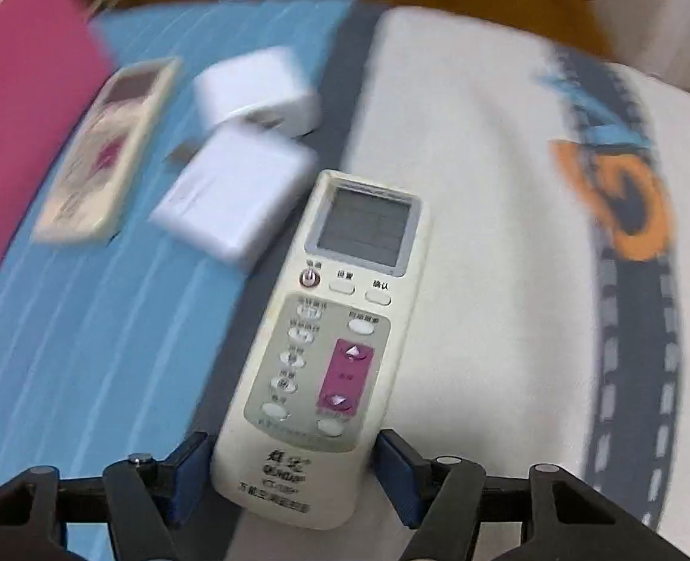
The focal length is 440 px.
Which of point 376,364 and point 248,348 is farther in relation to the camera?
point 248,348

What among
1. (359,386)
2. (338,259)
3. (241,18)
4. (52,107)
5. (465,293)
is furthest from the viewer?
(241,18)

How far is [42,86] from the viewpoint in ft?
0.690

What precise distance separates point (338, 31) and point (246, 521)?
11.66 inches

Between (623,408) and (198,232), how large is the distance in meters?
0.183

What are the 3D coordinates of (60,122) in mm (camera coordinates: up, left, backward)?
(109, 176, -235)

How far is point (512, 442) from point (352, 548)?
0.224 ft

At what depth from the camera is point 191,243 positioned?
0.653 ft

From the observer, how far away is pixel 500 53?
0.266 meters

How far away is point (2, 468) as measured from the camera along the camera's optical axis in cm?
15.2

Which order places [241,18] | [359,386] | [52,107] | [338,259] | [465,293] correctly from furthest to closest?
[241,18] → [52,107] → [465,293] → [338,259] → [359,386]

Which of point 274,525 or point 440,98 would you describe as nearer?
point 274,525

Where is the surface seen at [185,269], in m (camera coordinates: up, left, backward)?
(0.006, 0.071, -0.193)

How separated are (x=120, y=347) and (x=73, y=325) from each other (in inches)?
1.27

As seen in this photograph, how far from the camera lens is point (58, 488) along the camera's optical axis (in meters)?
0.071

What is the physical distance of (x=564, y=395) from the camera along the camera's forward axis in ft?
0.498

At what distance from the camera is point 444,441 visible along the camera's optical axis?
151 mm

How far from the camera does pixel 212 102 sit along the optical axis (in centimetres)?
21.1

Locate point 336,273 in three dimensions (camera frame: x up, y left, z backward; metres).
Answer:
(0.002, 0.003, -0.152)

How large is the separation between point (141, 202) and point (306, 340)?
13.3 cm

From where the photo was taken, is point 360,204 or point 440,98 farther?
point 440,98

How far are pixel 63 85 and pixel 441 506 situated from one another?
0.301 m

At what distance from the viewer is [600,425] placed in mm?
144
